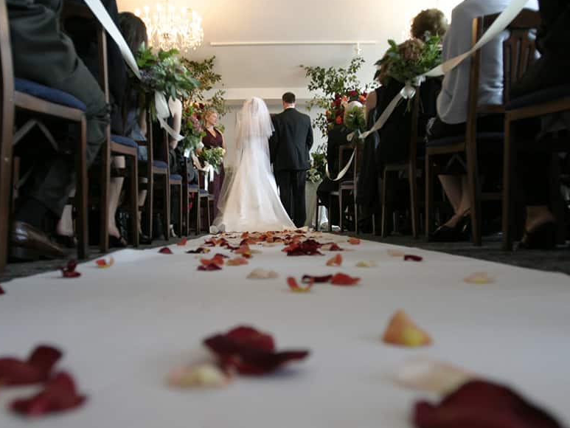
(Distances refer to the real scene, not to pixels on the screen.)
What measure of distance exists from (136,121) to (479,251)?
6.57ft

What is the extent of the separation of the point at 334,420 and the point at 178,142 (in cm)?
443

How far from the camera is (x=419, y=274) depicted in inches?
51.0

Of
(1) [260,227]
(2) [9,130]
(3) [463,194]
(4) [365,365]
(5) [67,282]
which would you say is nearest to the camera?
(4) [365,365]

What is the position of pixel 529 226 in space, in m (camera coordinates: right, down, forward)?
(0.94, 0.05, 2.17)

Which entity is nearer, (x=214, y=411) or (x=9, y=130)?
(x=214, y=411)

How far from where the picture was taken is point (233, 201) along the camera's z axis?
6816mm

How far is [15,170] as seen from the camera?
6.58 feet

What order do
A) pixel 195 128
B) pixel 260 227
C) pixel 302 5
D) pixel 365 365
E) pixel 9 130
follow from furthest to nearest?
1. pixel 302 5
2. pixel 260 227
3. pixel 195 128
4. pixel 9 130
5. pixel 365 365

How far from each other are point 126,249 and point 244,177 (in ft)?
15.6

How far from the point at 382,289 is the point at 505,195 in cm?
122

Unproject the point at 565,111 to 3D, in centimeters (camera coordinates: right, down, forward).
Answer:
(90, -33, 181)

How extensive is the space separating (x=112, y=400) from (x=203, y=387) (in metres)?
0.07

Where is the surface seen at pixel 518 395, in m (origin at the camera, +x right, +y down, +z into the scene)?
(0.13, 0.10, 0.32)

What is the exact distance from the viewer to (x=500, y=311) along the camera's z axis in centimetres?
81

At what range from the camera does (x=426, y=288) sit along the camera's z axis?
1056mm

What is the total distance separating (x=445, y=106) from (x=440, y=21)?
1319 mm

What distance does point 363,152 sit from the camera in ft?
14.3

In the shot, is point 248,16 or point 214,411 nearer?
point 214,411

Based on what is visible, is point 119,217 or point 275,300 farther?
point 119,217

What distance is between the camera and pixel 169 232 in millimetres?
3989

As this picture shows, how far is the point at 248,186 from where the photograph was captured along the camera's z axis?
6.86m

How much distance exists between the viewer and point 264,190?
6.89 meters
